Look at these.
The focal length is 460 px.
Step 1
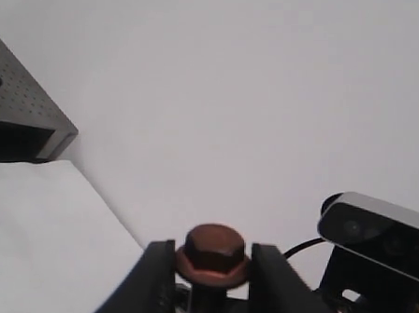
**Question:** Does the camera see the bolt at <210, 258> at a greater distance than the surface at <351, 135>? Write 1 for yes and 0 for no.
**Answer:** 0

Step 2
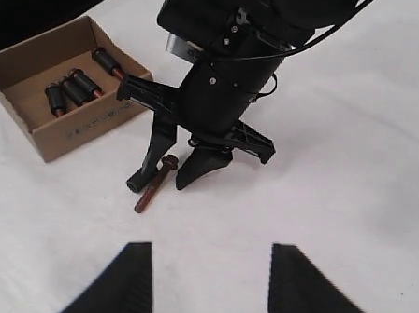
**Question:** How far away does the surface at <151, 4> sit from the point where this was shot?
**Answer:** 66.7 cm

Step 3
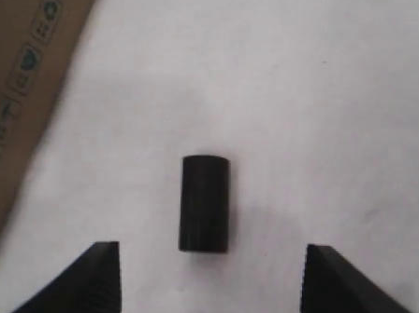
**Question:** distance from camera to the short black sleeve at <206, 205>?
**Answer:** 15.1 cm

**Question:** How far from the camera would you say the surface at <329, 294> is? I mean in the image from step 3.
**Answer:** 9.8 cm

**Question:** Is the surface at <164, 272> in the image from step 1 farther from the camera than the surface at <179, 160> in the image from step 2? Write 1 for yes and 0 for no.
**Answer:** 0

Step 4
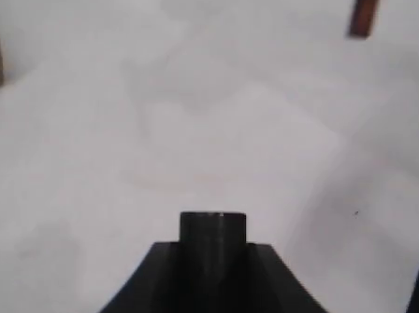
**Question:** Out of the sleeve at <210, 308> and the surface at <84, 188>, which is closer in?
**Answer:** the sleeve at <210, 308>

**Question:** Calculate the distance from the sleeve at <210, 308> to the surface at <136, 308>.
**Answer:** 2.5 cm

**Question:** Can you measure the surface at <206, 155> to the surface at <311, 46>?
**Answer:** 17.4 cm

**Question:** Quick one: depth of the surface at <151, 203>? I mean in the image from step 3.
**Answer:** 16.8 cm

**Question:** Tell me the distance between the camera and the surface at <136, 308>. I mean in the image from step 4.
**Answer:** 8.3 cm

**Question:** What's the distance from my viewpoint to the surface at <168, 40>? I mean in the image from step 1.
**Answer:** 79.1 cm

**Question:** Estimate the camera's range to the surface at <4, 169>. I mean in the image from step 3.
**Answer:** 16.6 cm

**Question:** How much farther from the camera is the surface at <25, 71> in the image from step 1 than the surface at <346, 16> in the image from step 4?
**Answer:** 38.7 cm

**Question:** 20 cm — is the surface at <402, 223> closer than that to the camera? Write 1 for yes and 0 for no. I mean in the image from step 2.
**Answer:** 0

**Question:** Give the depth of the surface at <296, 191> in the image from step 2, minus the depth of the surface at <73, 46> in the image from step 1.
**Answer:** -38.4 cm

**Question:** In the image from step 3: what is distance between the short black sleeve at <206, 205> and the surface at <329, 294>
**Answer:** 6.1 cm

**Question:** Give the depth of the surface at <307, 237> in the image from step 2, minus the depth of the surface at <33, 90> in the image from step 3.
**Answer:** 27.3 cm

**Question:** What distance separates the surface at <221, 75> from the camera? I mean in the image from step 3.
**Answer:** 17.0 cm

